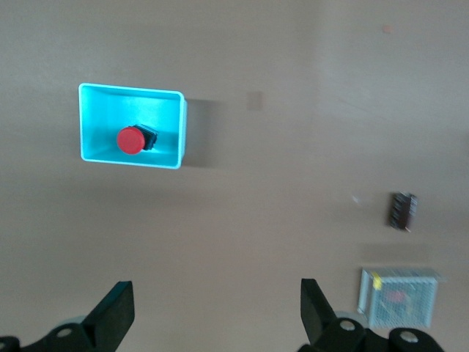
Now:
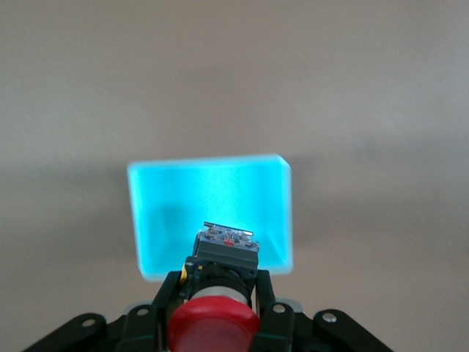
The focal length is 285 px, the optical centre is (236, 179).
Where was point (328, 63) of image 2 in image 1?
[236, 34]
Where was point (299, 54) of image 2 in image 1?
[215, 24]
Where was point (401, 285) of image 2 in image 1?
[274, 205]
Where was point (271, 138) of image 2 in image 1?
[190, 84]
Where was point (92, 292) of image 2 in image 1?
[55, 178]
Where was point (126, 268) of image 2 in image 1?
[80, 163]
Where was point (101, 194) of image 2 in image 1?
[67, 107]
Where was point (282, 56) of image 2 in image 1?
[203, 24]
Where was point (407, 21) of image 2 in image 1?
[295, 11]
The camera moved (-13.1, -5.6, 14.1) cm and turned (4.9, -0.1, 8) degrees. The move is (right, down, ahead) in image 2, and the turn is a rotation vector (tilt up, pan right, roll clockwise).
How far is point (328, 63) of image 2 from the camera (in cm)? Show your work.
Match in image 1: (236, 34)
Lens distortion: small
Corrected for the turn = (236, 34) rotated by (-4.9, 0.1, -8) degrees = (219, 65)
Shift in x = 219 - 328 = -109 px
Pixels from centre = 219 - 236 = -17 px
Depth = (focal length × move right - pixels from centre × move ahead) / shift = (285 × (-13.1) - (-17) × 14.1) / (-109) = (-3733.5 - (-239.7)) / (-109) = -3493.8 / (-109) = 32.1 cm
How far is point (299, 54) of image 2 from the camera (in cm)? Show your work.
Match in image 1: (215, 24)
Lens distortion: small
Corrected for the turn = (215, 24) rotated by (-4.9, 0.1, -8) degrees = (197, 58)
Shift in x = 197 - 299 = -102 px
Pixels from centre = 197 - 236 = -39 px
Depth = (focal length × move right - pixels from centre × move ahead) / shift = (285 × (-13.1) - (-39) × 14.1) / (-102) = (-3733.5 - (-549.9)) / (-102) = -3183.6 / (-102) = 31.2 cm
